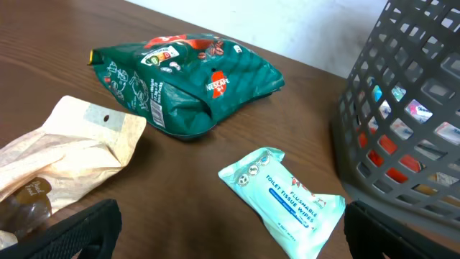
Using camera axes x right, y down, z forward, what displacement in meters would take the gripper's fingertips to the beige pouch? -> (-0.139, -0.010, 0.097)
Estimate the offset from the camera to the light blue wipes packet in meters, expressed along x right, y down, z forward. -> (0.065, 0.080, 0.220)
